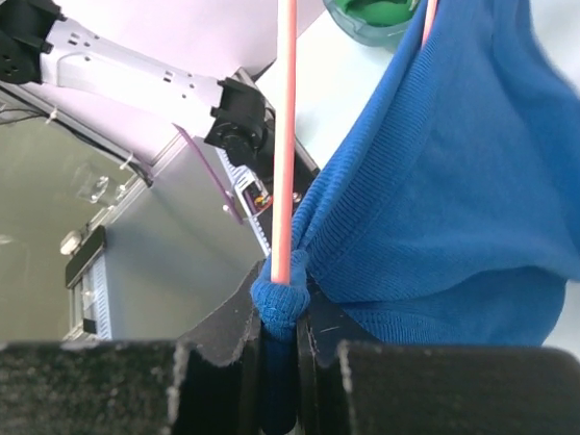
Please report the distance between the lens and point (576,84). Close to 40.5cm.
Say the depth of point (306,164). The camera is 58.0cm from point (306,164).
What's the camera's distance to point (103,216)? I'd estimate 90.3cm.
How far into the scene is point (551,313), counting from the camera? Approximately 28.3cm.
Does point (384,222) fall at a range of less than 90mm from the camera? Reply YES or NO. NO.
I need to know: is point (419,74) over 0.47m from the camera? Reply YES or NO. NO.
